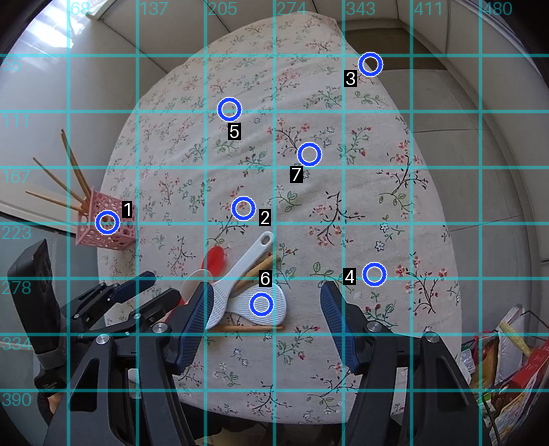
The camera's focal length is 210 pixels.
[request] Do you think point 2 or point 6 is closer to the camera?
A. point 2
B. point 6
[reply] B
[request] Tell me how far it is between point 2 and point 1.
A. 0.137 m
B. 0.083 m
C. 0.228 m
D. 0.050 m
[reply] C
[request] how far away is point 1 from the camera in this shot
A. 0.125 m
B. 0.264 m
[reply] B
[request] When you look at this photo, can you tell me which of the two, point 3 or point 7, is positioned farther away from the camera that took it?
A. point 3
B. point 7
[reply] A
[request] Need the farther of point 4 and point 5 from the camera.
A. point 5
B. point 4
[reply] A
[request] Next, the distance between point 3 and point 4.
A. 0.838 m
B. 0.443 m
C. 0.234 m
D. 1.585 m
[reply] A
